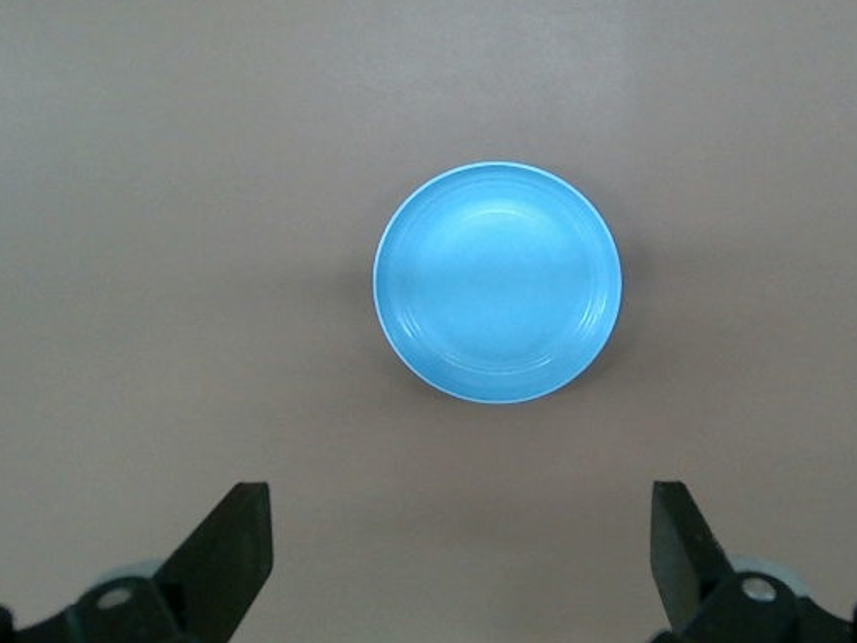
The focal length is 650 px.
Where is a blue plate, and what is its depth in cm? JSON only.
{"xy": [496, 270], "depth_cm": 53.4}
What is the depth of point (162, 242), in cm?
53.8
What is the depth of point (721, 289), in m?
0.542
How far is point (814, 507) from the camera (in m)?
0.574
